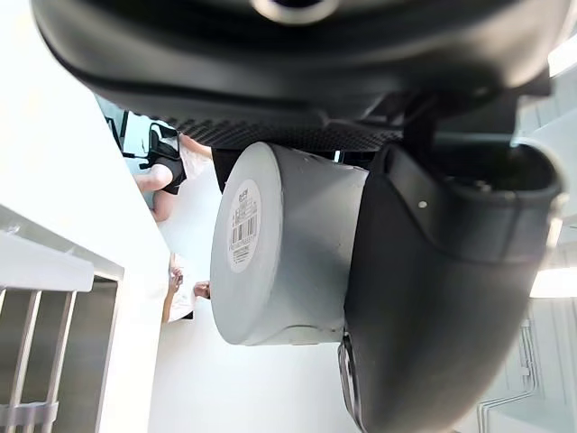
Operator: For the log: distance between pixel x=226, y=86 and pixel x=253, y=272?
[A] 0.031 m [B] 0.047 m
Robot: B
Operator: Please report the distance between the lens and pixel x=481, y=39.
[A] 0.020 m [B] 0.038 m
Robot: B
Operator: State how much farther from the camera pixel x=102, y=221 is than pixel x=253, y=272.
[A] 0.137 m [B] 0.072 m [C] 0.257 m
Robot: C
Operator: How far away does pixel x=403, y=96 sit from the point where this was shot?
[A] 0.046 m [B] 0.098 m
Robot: A
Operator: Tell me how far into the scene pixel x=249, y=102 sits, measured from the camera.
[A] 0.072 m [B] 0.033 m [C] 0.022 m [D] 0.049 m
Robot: D
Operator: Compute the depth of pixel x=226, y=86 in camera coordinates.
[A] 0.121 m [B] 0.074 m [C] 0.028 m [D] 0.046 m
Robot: D
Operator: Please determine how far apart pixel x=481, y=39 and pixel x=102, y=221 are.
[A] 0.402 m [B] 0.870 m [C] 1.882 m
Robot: A
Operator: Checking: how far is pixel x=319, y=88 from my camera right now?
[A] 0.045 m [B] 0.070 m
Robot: A
